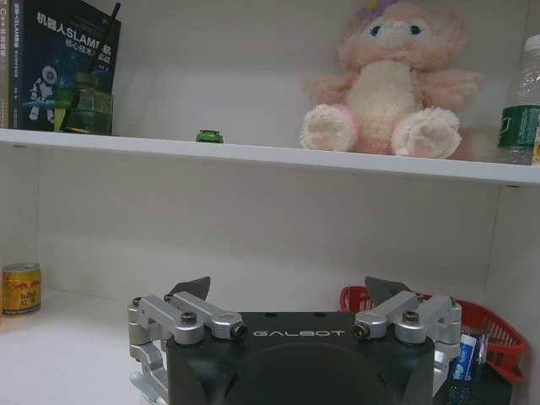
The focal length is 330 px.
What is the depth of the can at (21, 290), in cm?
62.1
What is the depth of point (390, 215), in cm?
61.2
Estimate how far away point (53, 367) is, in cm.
48.7
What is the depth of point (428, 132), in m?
0.384
